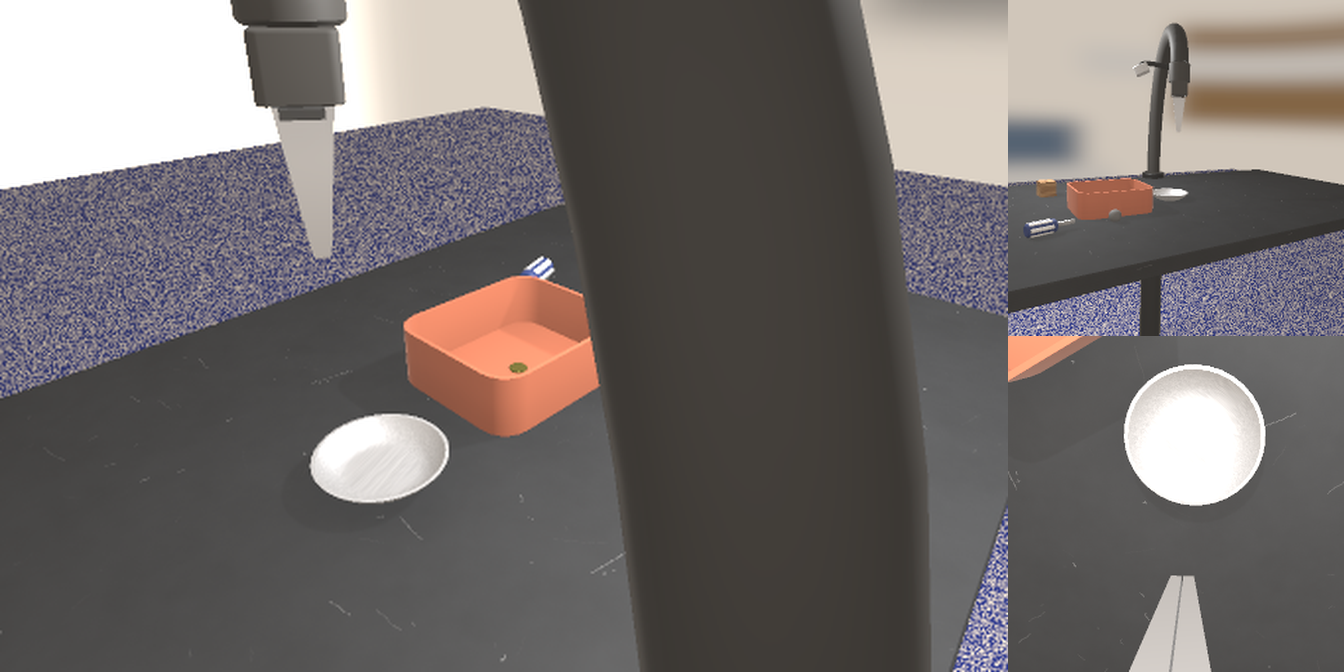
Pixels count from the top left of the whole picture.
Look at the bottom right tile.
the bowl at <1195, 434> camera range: 35.4cm
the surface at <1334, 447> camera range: 35.1cm
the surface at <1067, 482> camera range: 38.4cm
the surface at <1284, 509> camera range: 37.5cm
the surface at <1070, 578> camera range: 42.2cm
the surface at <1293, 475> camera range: 36.3cm
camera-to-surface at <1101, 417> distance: 36.0cm
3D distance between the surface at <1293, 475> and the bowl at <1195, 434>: 9.1cm
